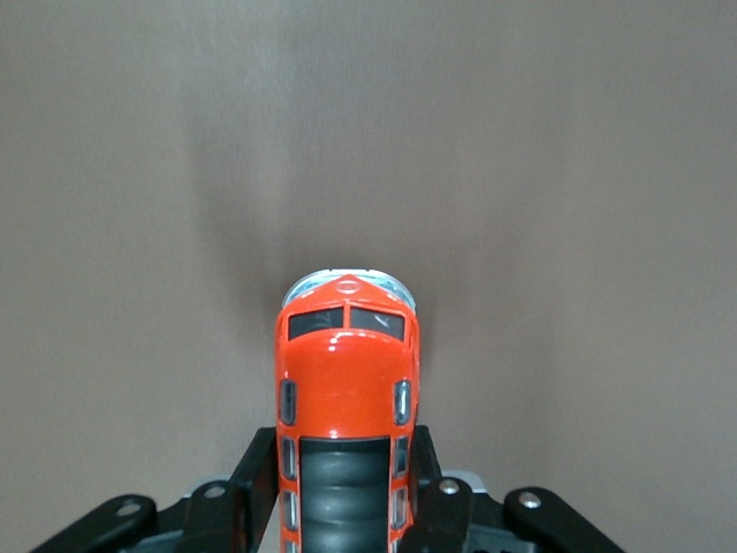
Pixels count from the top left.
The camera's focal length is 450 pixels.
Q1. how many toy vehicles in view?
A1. Just one

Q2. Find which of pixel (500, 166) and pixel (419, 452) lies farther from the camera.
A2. pixel (500, 166)

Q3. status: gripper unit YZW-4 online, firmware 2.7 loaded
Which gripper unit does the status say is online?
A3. The status says unit YZW-4 is online.

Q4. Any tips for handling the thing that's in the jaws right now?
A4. Grip it lightly by the sides so the glossy paint doesn't get scratched.

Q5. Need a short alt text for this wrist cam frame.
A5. A gripper holds a shiny orange toy vehicle over a plain grey surface.

